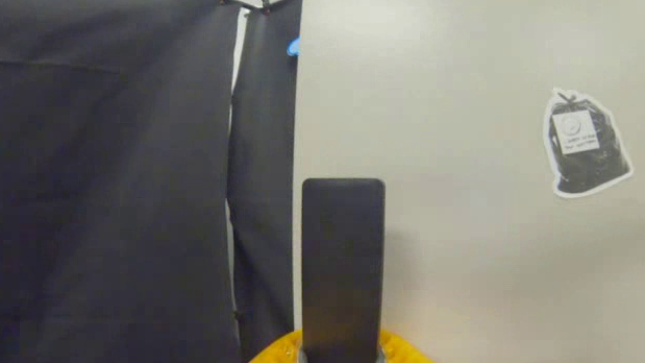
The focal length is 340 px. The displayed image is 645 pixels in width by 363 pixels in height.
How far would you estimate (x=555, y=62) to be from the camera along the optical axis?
0.120 meters

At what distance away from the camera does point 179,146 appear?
645mm

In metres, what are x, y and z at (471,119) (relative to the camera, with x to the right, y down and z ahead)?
(0.067, -0.033, 0.139)

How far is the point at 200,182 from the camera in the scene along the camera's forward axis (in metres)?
0.675

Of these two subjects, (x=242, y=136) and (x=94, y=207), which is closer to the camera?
(x=94, y=207)

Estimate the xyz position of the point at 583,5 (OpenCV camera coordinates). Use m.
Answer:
(0.133, -0.109, 0.110)

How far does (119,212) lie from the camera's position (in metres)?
0.534

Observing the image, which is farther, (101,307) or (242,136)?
(242,136)

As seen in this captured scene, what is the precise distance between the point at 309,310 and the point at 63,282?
22.22 inches

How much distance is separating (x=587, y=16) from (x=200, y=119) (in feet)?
2.343

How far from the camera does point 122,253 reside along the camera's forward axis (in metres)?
0.524

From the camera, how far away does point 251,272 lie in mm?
774

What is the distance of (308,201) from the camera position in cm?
12.2

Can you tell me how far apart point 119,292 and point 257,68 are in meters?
0.664

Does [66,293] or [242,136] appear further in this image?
[242,136]

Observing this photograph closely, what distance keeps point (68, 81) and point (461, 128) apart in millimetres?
652

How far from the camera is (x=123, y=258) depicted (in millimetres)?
524

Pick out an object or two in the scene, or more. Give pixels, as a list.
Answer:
- pale door [535,240]
- dark upright handle [343,293]
